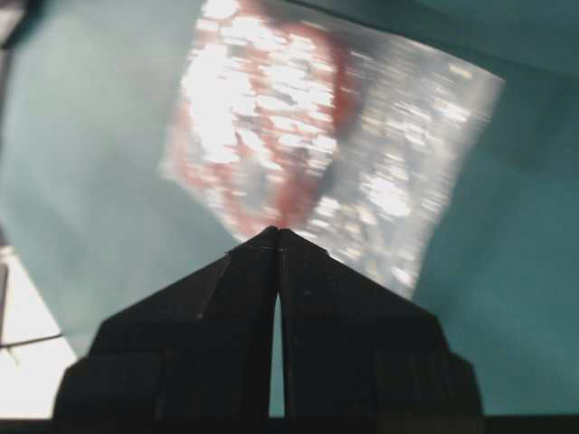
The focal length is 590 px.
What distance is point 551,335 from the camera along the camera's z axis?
0.749ft

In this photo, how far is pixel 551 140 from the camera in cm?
22.5

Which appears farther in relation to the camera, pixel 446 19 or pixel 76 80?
pixel 76 80

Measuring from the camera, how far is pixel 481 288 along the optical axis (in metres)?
0.249

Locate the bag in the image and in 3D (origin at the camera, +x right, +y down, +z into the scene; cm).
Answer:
(335, 136), at (2.6, -4.7, 30.6)

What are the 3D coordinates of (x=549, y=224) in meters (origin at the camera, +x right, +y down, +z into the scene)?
(0.102, 0.000, 0.227)

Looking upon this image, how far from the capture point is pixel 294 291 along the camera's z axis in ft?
0.345

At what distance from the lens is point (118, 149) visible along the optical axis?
479 mm

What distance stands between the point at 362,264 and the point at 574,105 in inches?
4.80

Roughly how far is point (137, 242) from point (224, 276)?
0.367 meters

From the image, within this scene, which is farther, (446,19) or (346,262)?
(346,262)

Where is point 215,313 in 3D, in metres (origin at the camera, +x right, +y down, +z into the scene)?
(-0.011, 0.014, 0.094)

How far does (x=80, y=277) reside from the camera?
1.789 ft

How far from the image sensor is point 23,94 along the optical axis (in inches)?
24.68

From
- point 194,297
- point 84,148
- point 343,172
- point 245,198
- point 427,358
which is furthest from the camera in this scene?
point 84,148

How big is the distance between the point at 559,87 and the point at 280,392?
0.218 meters

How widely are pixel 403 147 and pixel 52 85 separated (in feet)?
1.378

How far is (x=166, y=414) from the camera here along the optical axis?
0.078 m
